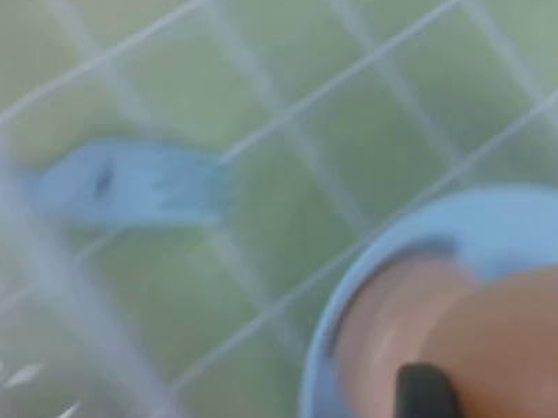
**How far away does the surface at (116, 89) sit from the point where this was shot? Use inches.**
11.2 inches

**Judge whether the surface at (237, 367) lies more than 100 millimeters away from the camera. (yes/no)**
yes

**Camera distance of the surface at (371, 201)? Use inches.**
11.3 inches

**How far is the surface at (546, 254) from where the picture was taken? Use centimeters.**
25.7 centimeters

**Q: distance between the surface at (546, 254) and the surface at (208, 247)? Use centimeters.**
10.6 centimeters

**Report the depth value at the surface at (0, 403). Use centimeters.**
24.9 centimeters

